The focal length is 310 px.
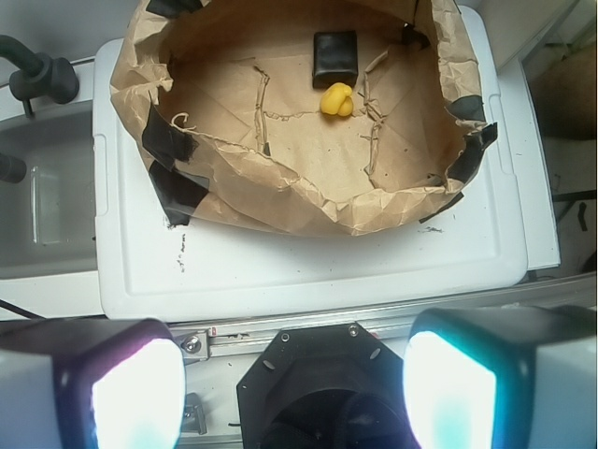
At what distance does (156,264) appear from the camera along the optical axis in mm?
297

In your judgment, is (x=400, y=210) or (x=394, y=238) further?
(x=394, y=238)

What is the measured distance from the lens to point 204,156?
7.60 inches

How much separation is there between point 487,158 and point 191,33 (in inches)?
12.23

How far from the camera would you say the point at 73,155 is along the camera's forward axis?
32.8 centimetres

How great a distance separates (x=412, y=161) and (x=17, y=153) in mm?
437

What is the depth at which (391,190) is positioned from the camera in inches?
11.56

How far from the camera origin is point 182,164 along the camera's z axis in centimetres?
20.5

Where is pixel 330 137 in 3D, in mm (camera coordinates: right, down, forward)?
(45, -90, 302)

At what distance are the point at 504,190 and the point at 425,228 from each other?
9.0 cm

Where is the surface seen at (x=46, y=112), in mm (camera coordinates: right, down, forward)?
(-271, -132, 328)

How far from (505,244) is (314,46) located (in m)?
0.265

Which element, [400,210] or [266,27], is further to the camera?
[266,27]

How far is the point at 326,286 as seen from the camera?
0.290 metres

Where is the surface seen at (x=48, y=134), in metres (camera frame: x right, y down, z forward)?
(-0.268, -0.107, 0.329)

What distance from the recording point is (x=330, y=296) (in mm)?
289

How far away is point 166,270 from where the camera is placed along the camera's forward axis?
0.971 feet

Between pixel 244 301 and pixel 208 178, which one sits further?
pixel 244 301

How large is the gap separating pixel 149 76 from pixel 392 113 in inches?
8.70

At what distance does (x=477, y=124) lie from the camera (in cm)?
19.3

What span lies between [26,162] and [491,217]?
505 millimetres
